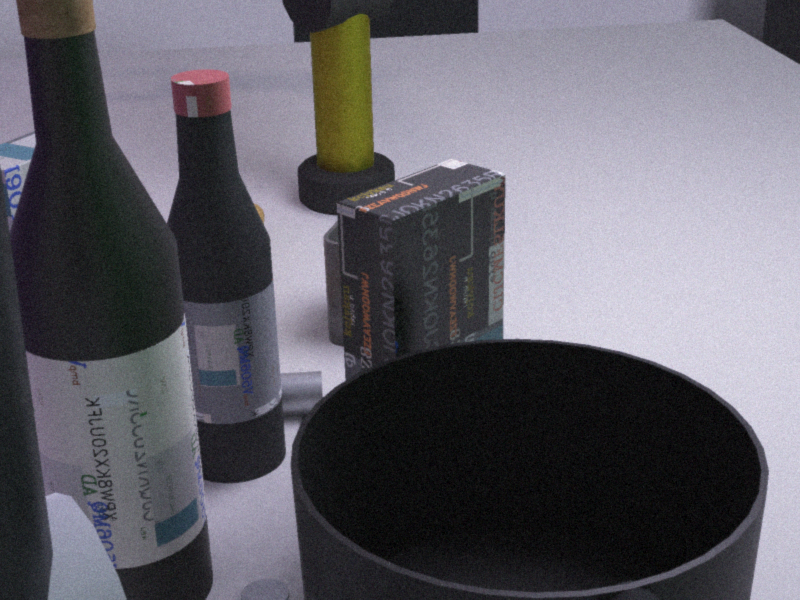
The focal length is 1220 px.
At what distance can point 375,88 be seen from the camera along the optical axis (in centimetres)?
145.8

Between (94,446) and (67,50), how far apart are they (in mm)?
173

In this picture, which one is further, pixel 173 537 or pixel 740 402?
pixel 740 402

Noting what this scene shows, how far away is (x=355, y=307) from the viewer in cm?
61.1

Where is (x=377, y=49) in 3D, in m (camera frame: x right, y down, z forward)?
(-0.030, -0.334, 1.631)

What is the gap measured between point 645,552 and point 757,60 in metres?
1.057

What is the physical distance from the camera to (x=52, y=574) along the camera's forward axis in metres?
0.394

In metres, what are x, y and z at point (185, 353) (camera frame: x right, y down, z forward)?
(-0.099, 0.025, 0.563)

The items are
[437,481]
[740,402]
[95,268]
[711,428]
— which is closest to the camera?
[95,268]

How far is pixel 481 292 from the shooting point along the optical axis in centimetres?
64.0

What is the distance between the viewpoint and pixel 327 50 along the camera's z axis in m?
1.039

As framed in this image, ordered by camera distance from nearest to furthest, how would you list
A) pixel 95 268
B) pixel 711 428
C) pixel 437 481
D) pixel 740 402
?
pixel 95 268
pixel 711 428
pixel 437 481
pixel 740 402

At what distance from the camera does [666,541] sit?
609 mm

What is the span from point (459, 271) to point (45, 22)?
0.238 m

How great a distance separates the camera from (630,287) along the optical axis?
3.068 ft

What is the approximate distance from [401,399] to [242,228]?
0.131m

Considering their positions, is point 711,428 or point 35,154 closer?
point 35,154

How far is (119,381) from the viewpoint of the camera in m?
0.533

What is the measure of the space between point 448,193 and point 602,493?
0.570ft

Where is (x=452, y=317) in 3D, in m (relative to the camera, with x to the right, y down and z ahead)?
(0.027, 0.009, 0.628)

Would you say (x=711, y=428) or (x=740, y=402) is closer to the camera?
(x=711, y=428)

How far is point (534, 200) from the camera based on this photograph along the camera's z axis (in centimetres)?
110.8

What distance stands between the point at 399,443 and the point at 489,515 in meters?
0.074
